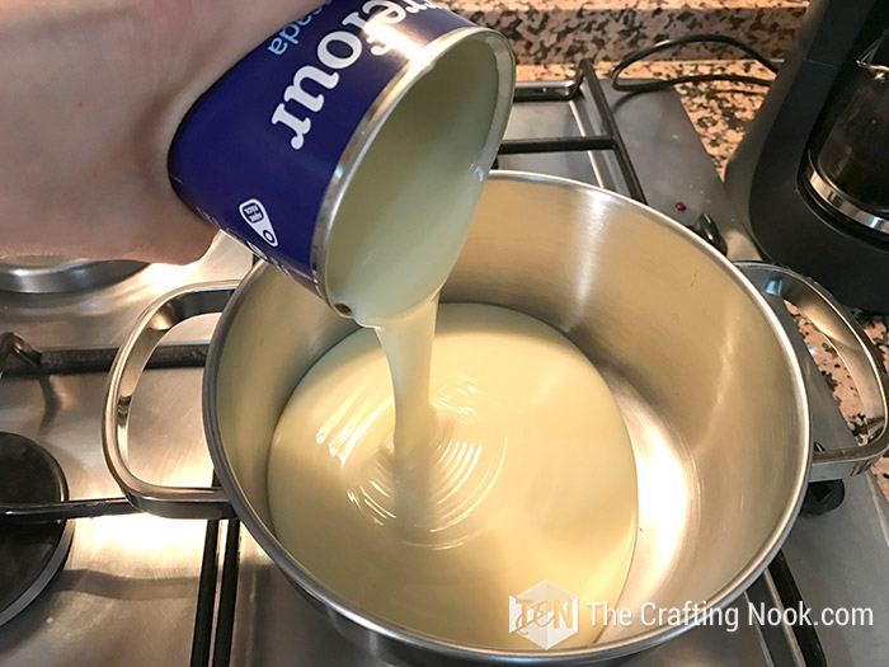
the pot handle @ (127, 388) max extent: 2.9 in
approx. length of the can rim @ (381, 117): 3.3 in
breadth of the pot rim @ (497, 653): 7.0 in
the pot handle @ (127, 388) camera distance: 14.5 in
